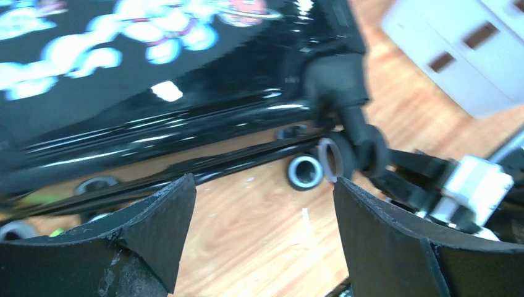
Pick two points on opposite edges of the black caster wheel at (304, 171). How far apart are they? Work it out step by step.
True span ≈ 5.2 cm
Endpoints: (304, 154), (304, 190)
Span in pixels = 190 − 154 = 36 px
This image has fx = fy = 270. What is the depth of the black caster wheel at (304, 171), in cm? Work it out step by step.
Distance from the camera = focal length × true span / span in pixels = 270 × 5.2 / 36 = 39.0 cm
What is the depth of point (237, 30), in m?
0.225
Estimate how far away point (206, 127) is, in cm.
21.0
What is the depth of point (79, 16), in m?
0.206
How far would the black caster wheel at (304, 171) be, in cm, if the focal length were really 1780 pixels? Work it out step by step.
Distance from the camera = focal length × true span / span in pixels = 1780 × 5.2 / 36 = 257.1 cm
